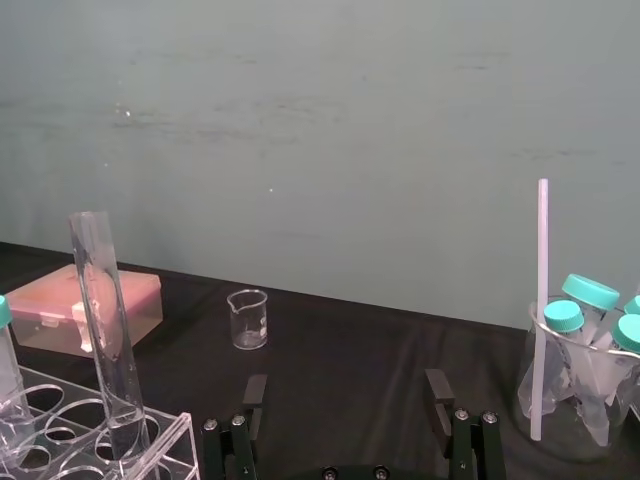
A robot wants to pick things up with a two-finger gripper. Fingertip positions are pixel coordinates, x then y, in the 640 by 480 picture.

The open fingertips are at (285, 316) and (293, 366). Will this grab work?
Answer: No

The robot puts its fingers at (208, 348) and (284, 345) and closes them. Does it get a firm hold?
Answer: No

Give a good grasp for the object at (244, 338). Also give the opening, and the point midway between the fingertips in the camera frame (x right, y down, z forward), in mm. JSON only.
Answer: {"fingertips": [[218, 326], [278, 320]], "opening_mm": 60, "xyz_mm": [-76, 79, 401]}

